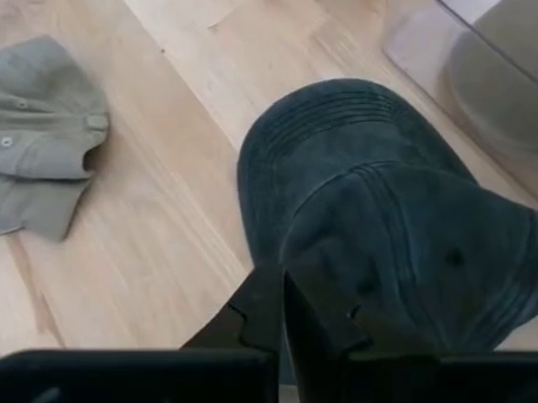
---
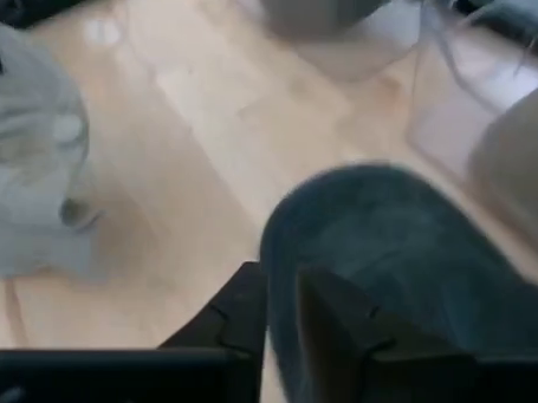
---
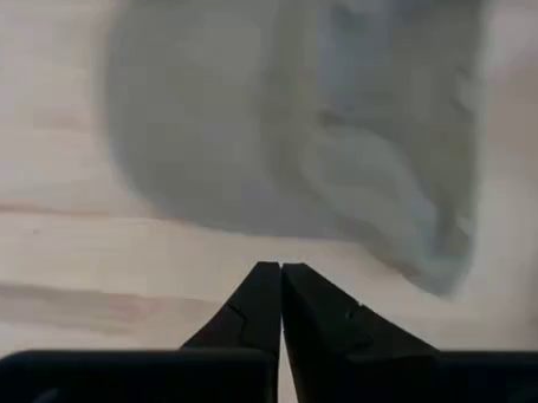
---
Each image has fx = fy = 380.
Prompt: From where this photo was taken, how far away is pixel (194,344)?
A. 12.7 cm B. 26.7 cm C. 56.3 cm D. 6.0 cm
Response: D. 6.0 cm

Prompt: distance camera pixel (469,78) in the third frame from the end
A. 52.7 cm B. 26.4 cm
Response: B. 26.4 cm

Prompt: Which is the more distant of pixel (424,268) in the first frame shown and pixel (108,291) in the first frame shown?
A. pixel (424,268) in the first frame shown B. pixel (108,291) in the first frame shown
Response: B. pixel (108,291) in the first frame shown

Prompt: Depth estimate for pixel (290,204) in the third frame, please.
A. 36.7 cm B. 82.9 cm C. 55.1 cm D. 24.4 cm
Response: D. 24.4 cm

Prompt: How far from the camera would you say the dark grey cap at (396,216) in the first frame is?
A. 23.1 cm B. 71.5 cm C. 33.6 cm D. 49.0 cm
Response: A. 23.1 cm

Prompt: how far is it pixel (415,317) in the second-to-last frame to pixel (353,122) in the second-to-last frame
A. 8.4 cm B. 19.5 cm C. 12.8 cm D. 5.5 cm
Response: B. 19.5 cm

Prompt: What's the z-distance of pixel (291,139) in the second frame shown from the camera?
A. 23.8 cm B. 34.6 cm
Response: B. 34.6 cm

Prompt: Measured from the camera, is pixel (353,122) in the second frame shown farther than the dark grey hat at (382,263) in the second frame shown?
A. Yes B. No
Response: A. Yes

